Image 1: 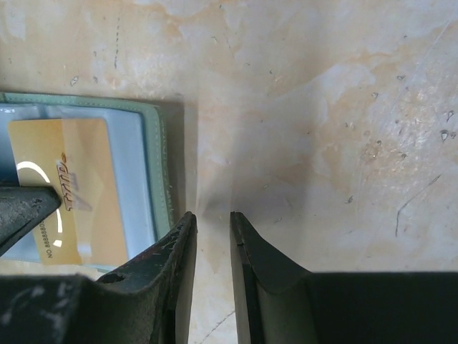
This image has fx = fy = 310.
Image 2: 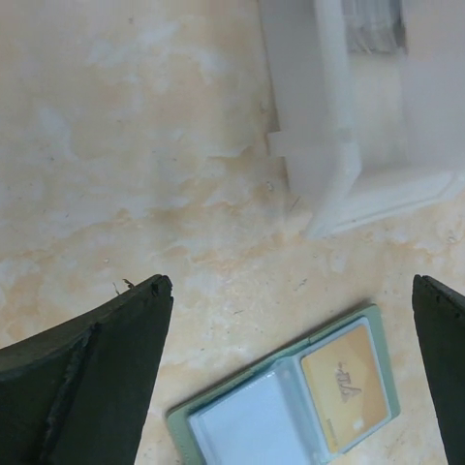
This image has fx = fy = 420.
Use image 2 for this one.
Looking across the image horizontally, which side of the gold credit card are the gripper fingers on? left
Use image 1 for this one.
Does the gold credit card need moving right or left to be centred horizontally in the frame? right
